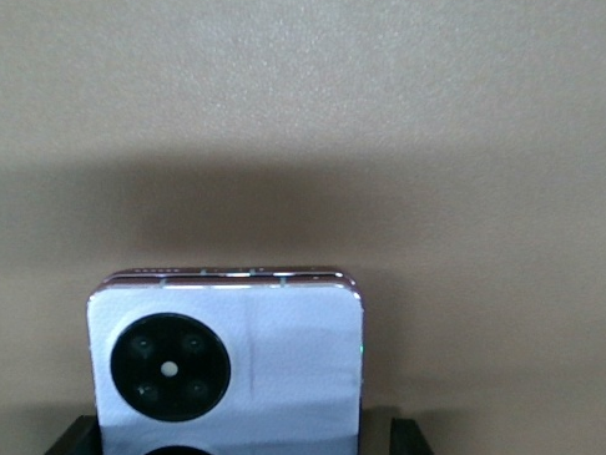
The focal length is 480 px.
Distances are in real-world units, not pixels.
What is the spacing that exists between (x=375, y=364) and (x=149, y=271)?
2.85 inches

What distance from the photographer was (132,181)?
13.1cm

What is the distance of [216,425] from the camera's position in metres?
0.13

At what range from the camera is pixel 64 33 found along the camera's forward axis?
12.3 cm

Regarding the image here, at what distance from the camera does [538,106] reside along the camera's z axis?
0.13m

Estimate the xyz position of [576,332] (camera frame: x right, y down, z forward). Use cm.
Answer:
(8.2, 3.2, 14.7)

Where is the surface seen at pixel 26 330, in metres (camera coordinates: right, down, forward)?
(-0.083, 0.031, 0.139)

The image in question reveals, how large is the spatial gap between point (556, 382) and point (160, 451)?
12.1cm

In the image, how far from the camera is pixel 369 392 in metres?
0.15

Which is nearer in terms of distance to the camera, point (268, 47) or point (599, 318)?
point (268, 47)

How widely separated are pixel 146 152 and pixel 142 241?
0.03 m

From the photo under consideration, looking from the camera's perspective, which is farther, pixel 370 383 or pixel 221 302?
pixel 370 383

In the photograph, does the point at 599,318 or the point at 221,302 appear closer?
the point at 221,302

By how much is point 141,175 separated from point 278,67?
4.7cm

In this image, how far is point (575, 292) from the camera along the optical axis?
0.14 meters

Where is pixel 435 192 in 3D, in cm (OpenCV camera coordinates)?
(3.7, -1.0, 13.6)

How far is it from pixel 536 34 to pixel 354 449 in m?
0.12

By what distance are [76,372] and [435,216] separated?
11.6cm

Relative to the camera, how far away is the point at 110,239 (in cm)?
13.4

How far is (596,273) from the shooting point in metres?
0.14

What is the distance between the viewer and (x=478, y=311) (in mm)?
144
